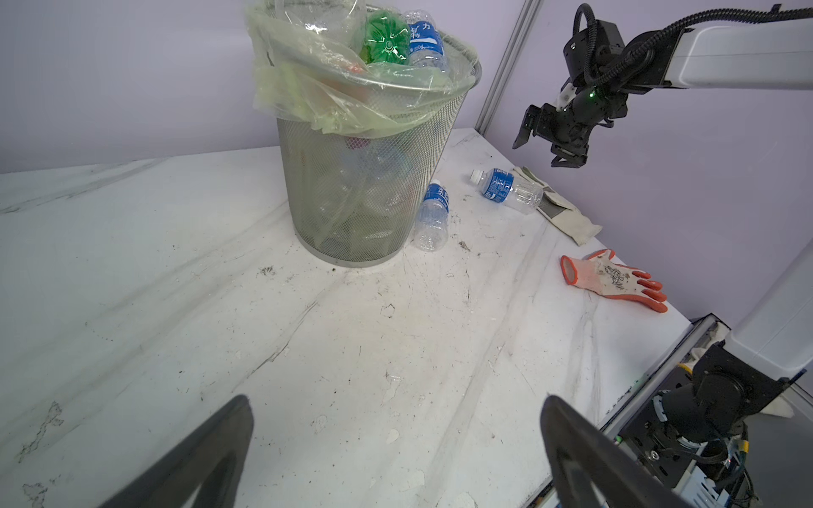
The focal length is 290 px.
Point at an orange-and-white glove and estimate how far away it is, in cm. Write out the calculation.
Pixel: (616, 281)
Endpoints: (561, 257), (660, 291)
Size in the image = √((660 - 561)² + (291 - 257)²) = 105 px
True size ≈ 21.1 cm
Distance from the camera = focal length · true size / size in the image = 290 · 21.1 / 105 = 58.3 cm
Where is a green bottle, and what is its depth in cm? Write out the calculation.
Pixel: (385, 46)
Endpoints: (365, 36), (410, 38)
Size in the image = √((410 - 365)² + (38 - 36)²) = 45 px
True size ≈ 5.1 cm
Distance from the camera = focal length · true size / size in the image = 290 · 5.1 / 45 = 32.9 cm
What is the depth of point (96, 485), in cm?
26.1
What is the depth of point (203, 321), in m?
0.37
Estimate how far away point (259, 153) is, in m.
0.61
